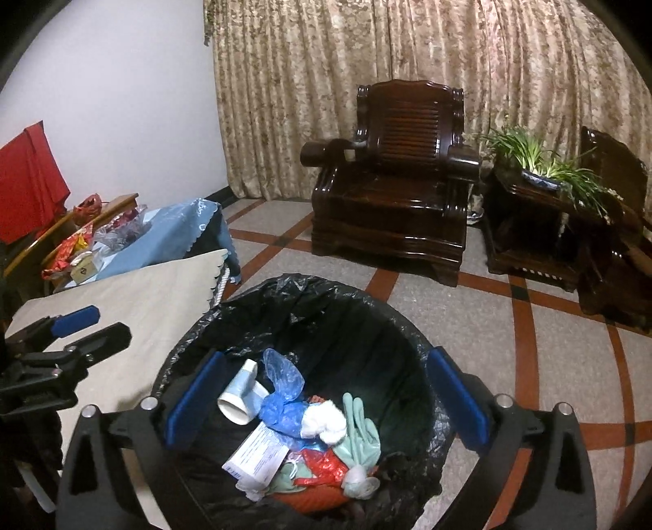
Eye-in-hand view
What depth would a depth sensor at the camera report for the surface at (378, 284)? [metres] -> Roughly 1.16m
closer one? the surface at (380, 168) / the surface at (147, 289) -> The surface at (147, 289)
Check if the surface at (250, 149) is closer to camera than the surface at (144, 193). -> No
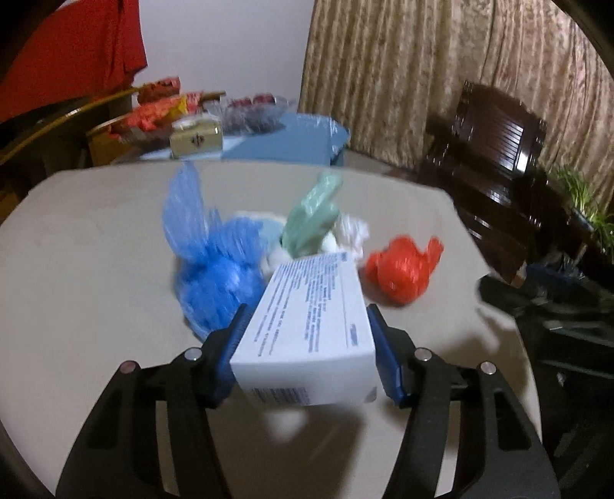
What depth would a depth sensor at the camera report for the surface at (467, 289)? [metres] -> Roughly 0.23m
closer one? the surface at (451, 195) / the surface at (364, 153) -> The surface at (451, 195)
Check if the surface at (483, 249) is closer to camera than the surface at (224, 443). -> No
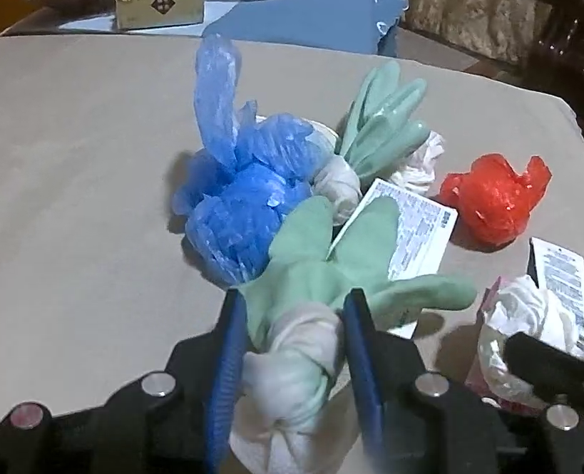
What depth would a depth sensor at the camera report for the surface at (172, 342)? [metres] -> Roughly 0.21m
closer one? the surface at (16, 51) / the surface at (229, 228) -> The surface at (229, 228)
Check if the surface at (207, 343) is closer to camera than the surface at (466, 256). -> Yes
